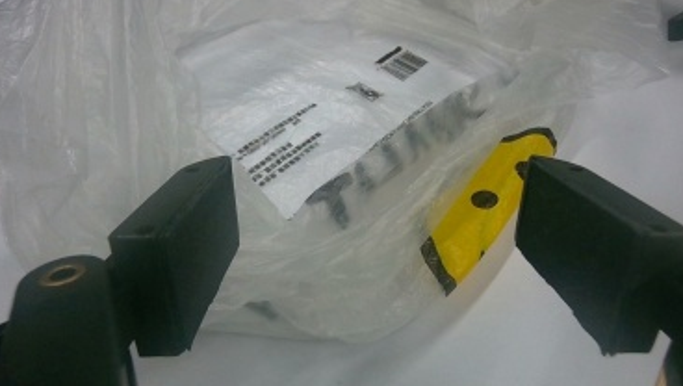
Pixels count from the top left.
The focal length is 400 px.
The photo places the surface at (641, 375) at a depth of 16 centimeters.
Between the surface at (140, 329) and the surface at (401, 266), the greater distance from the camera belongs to the surface at (401, 266).
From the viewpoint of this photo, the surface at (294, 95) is 25 centimeters away.
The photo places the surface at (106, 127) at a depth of 15 centimeters.
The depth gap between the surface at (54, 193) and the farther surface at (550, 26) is 12 centimeters.
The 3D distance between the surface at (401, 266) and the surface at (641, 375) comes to 11 centimeters.
